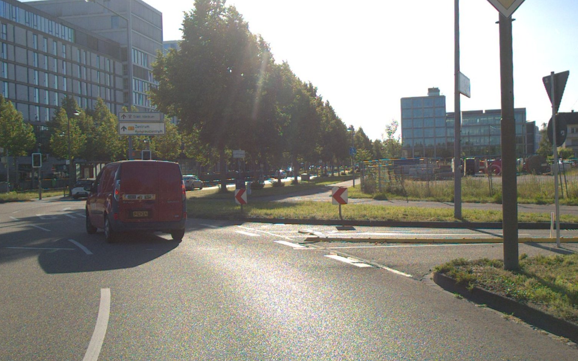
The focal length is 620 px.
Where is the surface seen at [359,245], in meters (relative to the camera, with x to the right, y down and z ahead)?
(1.48, 1.29, 12.84)

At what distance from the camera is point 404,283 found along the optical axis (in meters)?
8.44

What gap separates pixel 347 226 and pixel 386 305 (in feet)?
35.1

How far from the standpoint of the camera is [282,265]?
10135 mm

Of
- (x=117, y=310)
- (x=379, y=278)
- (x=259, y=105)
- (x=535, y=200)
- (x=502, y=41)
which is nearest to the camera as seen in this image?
(x=117, y=310)

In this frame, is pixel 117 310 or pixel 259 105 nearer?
pixel 117 310

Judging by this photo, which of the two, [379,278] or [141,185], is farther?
[141,185]

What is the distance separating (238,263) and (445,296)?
156 inches

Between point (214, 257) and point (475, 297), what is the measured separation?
5.33m

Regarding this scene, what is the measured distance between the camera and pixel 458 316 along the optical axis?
661 cm

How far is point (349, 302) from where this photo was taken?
24.0ft

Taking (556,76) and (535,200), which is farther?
(535,200)

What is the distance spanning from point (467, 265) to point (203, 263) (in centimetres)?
439

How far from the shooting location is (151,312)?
691 cm

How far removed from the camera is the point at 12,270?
32.7 feet

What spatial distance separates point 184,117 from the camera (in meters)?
44.6

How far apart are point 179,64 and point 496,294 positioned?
35.8 m

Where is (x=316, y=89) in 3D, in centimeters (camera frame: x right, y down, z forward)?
(333, -1063, 7470)

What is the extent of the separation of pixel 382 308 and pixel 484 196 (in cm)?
2141

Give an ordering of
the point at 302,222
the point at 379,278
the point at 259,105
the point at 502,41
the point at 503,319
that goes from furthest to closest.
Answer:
the point at 259,105, the point at 302,222, the point at 379,278, the point at 502,41, the point at 503,319

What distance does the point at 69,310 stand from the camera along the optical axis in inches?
274

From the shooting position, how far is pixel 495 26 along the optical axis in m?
10.2

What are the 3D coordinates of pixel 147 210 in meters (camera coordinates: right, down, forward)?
(-2.98, 0.61, 13.04)
